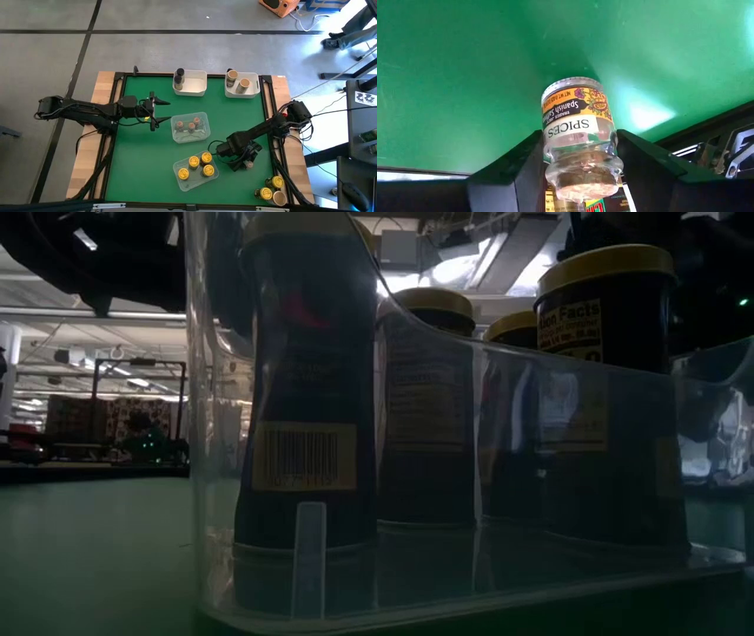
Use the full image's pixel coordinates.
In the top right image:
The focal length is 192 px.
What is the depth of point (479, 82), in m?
0.115
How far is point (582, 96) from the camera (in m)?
0.102
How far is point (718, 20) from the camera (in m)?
0.090
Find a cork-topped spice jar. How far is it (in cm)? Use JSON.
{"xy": [580, 141], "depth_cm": 9.0}
